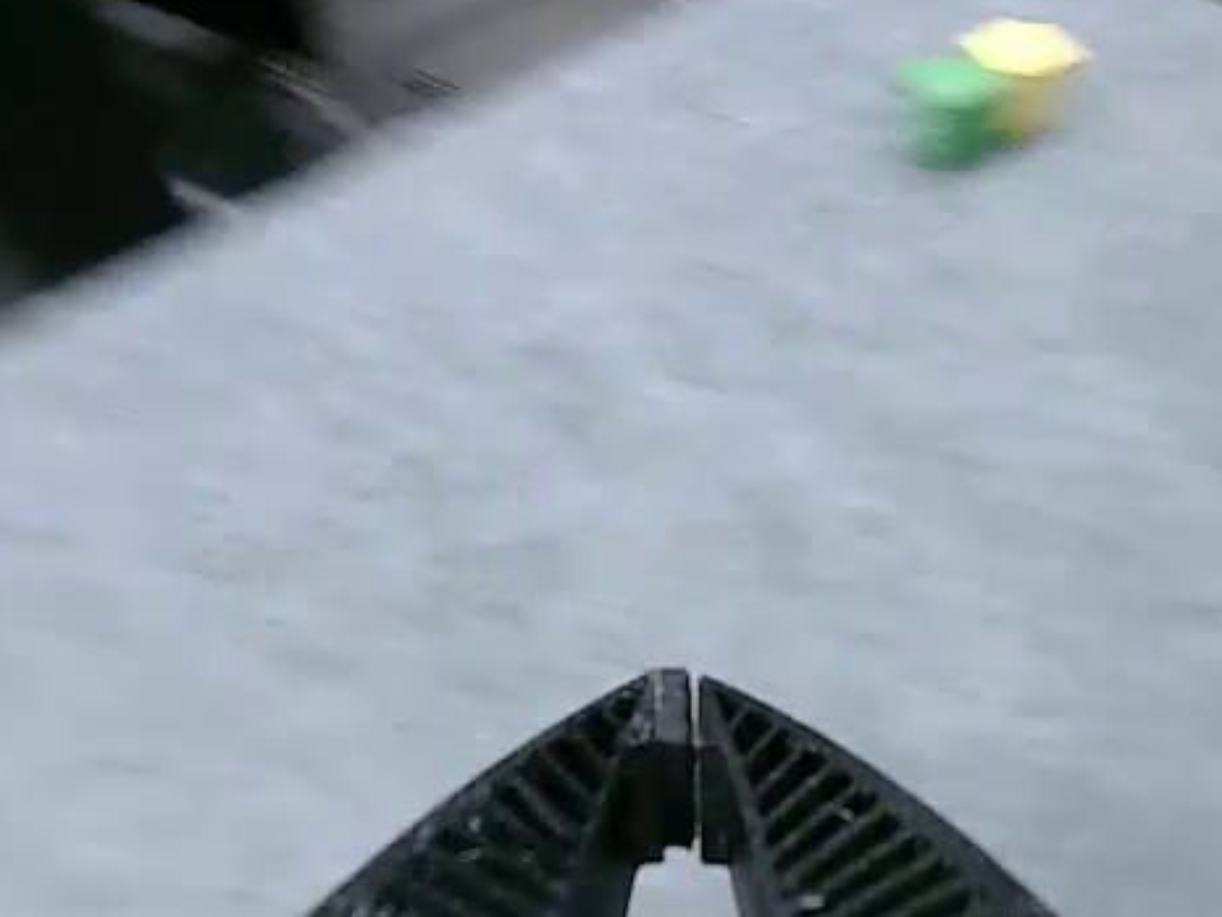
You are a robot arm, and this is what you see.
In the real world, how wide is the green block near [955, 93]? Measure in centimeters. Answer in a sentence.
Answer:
The width across the green block near [955, 93] works out to 3.0 centimeters.
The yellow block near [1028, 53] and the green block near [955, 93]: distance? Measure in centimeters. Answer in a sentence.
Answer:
The distance from the yellow block near [1028, 53] to the green block near [955, 93] is 3.1 centimeters.
